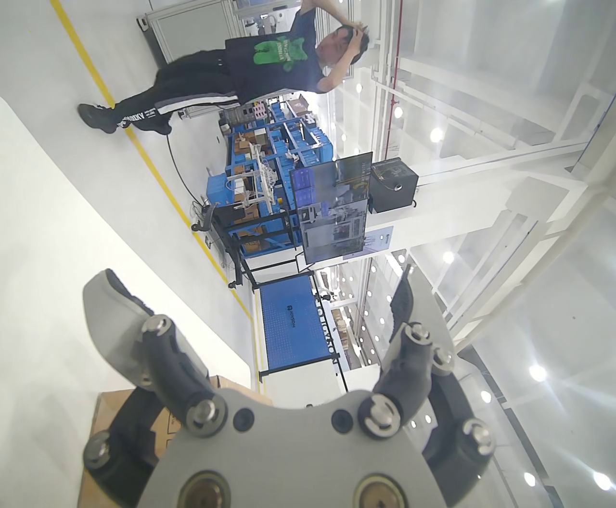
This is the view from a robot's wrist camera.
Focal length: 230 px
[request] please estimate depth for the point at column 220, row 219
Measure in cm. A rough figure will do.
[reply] 254
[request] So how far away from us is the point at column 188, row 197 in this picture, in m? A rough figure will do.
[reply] 2.27
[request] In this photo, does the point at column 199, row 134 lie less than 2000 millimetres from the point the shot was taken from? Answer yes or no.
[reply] no
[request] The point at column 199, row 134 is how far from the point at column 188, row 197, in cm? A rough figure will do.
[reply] 135
